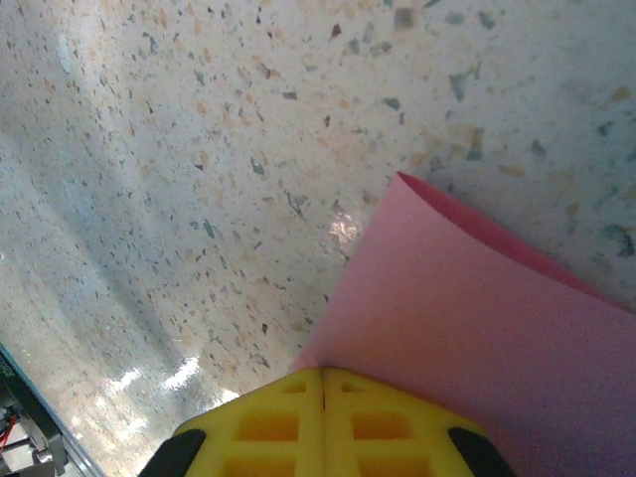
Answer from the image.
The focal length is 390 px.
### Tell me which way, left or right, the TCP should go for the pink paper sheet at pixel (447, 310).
right

